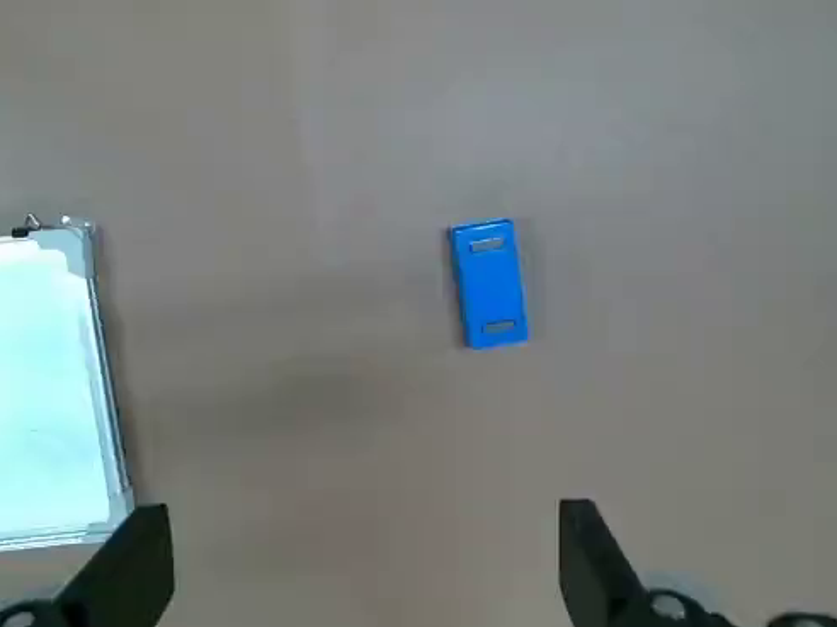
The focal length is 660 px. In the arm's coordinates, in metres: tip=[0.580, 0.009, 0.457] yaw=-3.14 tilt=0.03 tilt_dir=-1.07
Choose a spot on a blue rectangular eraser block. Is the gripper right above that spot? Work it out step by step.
Blue rectangular eraser block: pixel (482, 247)
Going straight down, the gripper lands at: (405, 289)
Error right in the picture ≈ 0.066 m
Error up in the picture ≈ 0.040 m
Picture right, in the arm's axes = (cos(yaw), sin(yaw)) = (cos(-3.14), sin(-3.14)) = (-1.000, -0.002)
Picture up, in the arm's axes = (-sin(yaw), cos(yaw)) = (0.002, -1.000)
Move = error right × picture right + error up × picture up = 0.066 × (-1.000, -0.002) + 0.040 × (0.002, -1.000) = (-0.066, -0.040) m
Goal = tip + move = (0.580, 0.009) + (-0.066, -0.040) = (0.514, -0.031) m
Distance to move = √((-0.066)² + (-0.040)²) = 0.077 m
Lined up (within 0.02 m)? 0.077 ≥ 0.02, so no
